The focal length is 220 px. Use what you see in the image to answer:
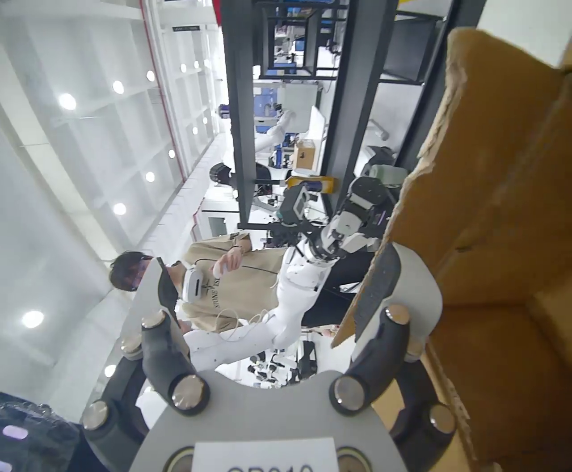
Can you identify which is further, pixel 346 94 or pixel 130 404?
pixel 346 94

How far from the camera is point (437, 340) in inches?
8.24

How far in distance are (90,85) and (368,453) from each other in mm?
4886

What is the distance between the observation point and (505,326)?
215 mm

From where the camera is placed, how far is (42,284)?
8.430 feet

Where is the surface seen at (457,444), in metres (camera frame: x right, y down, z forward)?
(0.141, 0.167, 0.156)

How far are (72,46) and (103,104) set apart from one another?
866 millimetres

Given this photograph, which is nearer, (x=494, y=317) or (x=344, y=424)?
(x=344, y=424)

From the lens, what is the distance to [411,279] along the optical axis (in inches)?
3.10

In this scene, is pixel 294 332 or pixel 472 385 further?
pixel 294 332

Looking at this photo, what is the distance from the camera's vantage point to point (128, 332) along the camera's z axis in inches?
3.14

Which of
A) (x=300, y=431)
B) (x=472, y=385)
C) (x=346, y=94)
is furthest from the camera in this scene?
(x=346, y=94)

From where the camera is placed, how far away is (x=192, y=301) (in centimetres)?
87.5

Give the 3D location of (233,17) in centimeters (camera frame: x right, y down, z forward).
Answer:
(-10.1, -45.7, 42.1)

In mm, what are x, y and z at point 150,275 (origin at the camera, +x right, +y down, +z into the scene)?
(-60, 18, 98)

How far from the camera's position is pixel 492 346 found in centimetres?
20.3

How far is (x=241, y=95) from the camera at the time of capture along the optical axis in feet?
1.79

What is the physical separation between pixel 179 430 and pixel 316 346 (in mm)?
3015

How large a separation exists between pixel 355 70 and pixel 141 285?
2.215 feet

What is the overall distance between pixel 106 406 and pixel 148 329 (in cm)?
2.4

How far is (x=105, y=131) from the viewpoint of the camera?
3.45 m

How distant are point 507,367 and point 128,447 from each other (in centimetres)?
30.0

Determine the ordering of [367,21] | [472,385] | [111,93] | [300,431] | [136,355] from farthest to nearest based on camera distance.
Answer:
[111,93] → [367,21] → [472,385] → [136,355] → [300,431]
